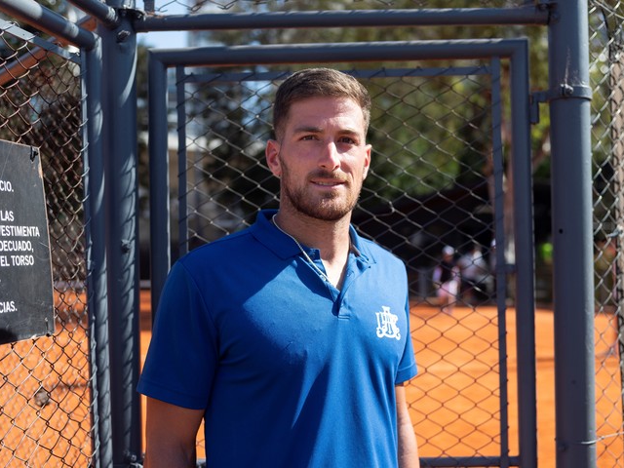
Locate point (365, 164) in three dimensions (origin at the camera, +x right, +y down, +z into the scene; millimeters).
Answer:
(164, -215, 2325)

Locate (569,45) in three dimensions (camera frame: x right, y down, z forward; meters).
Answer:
(0.94, -0.69, 2.76)

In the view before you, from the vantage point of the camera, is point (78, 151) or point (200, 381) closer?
point (200, 381)

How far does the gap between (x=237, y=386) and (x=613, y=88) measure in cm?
211

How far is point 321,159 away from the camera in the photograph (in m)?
2.15

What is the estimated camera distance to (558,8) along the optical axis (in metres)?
2.76

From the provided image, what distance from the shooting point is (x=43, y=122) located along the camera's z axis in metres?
2.63

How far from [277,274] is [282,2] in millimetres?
1319

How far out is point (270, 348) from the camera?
78.9 inches

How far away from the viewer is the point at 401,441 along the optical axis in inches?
96.2

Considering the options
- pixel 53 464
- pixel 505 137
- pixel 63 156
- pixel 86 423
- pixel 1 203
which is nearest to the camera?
pixel 1 203

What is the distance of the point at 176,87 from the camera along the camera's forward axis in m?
2.94

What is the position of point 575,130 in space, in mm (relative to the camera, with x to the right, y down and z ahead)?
(964, -379, 2753)

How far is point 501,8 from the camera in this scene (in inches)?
110

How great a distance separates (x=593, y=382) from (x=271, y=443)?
53.0 inches

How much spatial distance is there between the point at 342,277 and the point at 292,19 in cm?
106

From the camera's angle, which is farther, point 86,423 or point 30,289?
point 86,423

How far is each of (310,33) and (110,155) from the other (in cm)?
2604

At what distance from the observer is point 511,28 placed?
66.3 ft

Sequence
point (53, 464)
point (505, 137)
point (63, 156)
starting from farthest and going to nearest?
point (505, 137), point (53, 464), point (63, 156)

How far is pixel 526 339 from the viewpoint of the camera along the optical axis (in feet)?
9.27

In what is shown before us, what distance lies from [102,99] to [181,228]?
0.59 meters

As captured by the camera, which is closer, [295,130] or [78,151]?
[295,130]
